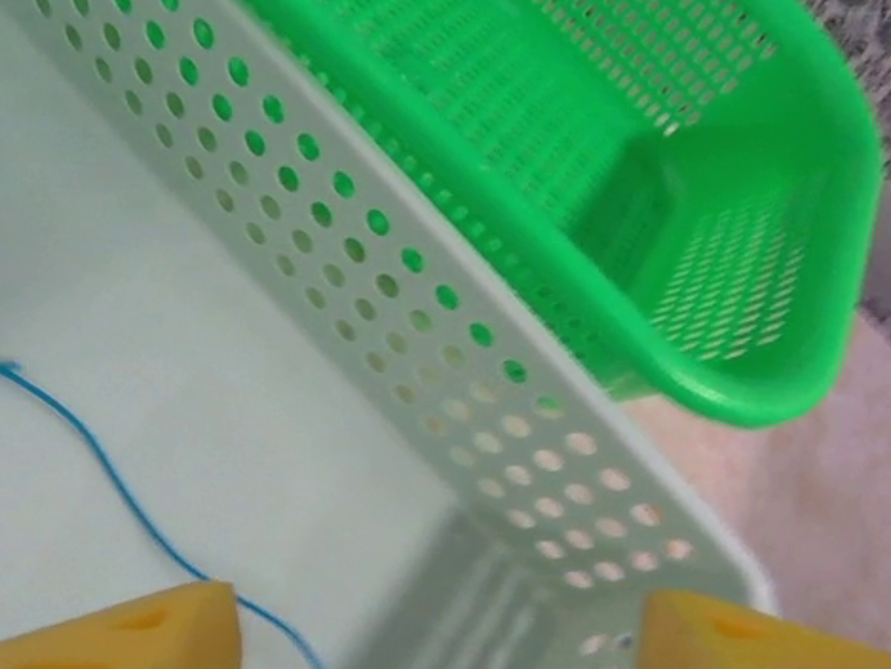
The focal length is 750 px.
Quick check: fingertips to the green basket at 584,63, along the approach axis, how far? Tell me briefly. About 366 mm.
Lateral offset direction of the green basket at 584,63 relative to the TCP: left or right? Tell me briefly. Right, that's it.
wrist camera: gripper needs up or down to point at the green basket at 584,63? Tell me briefly. Looks like up.
